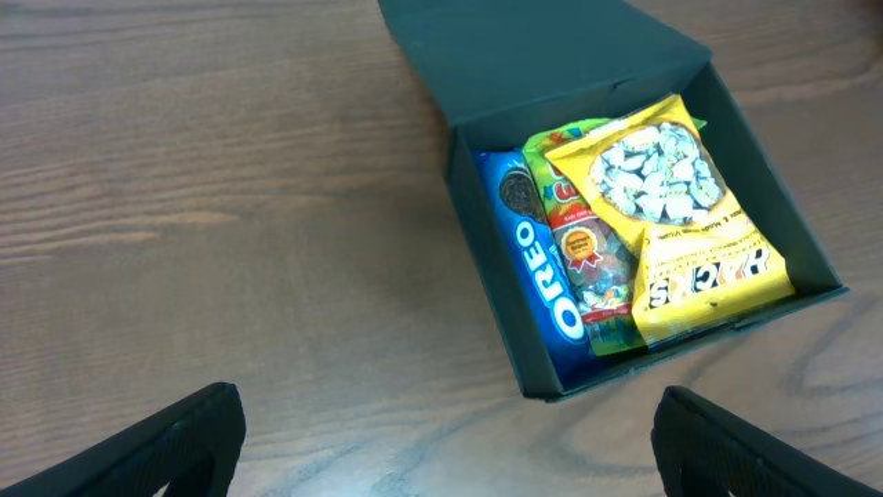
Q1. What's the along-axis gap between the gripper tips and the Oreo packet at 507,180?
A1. Estimated 24 cm.

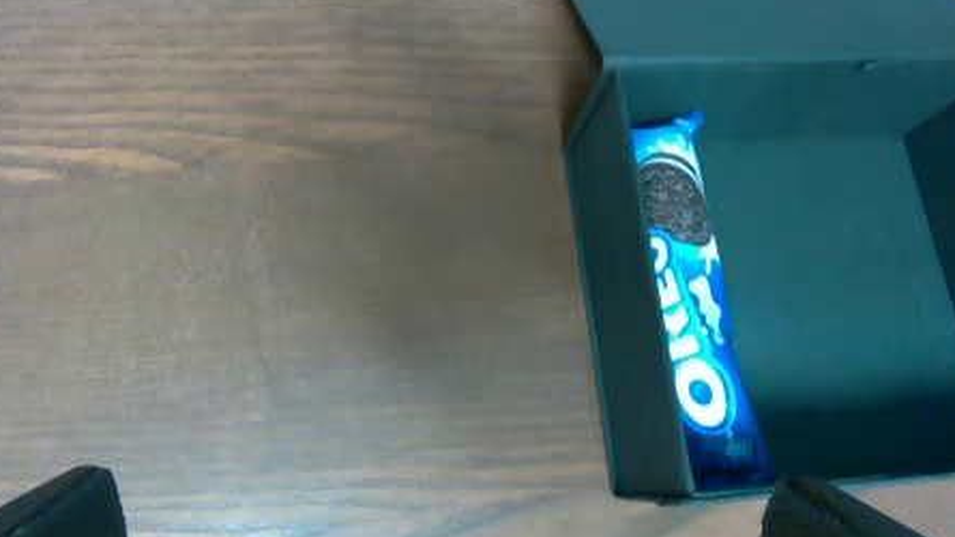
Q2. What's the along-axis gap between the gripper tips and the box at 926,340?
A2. Estimated 23 cm.

